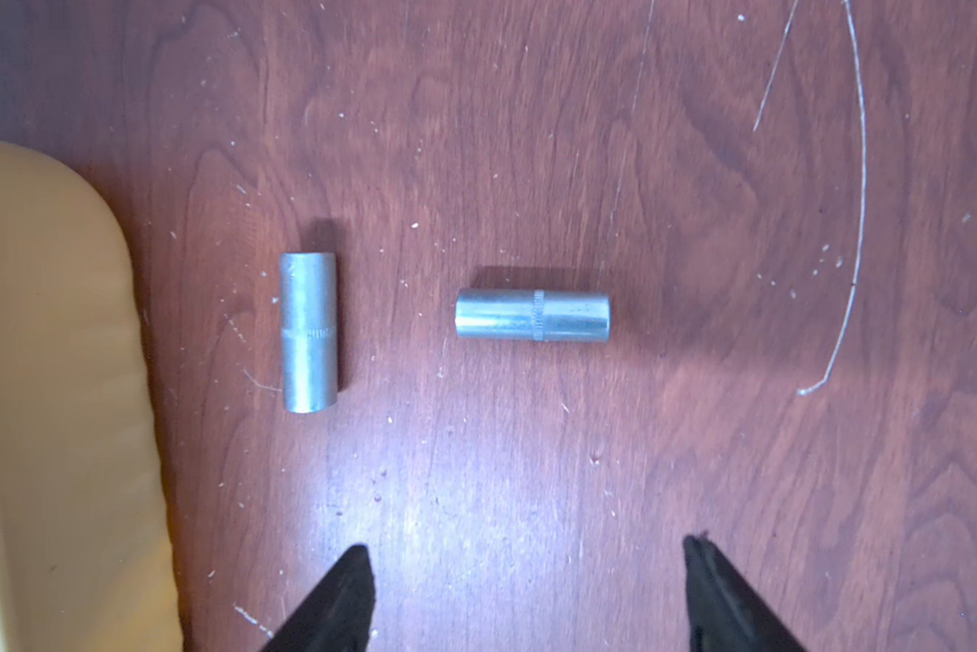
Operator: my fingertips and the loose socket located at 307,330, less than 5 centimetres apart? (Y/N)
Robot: N
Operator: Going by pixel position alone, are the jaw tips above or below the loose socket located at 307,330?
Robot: below
